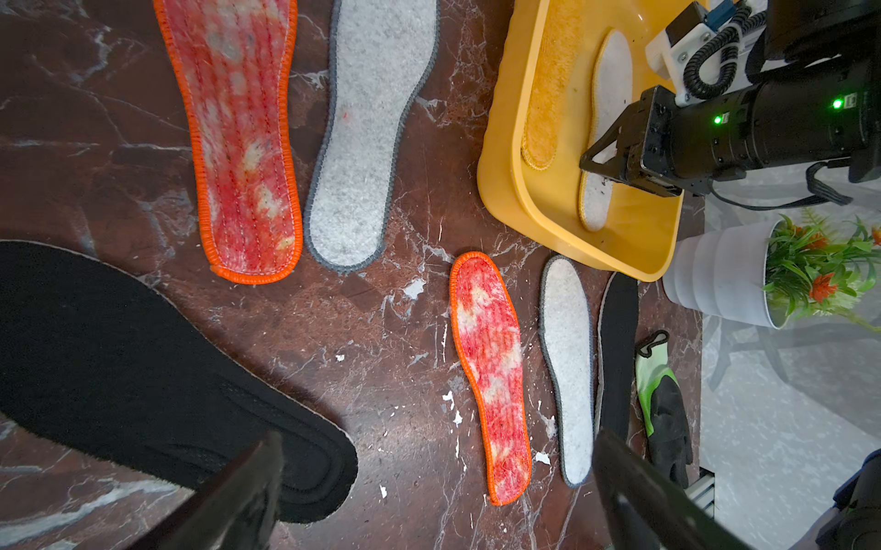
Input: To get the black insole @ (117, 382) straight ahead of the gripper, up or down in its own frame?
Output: down
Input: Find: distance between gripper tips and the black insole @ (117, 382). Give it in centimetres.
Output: 18.9 cm
